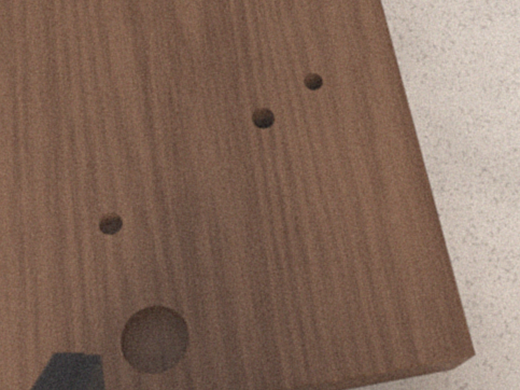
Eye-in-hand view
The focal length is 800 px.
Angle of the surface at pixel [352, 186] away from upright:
90 deg
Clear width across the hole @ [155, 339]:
2 cm
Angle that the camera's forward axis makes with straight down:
21 deg
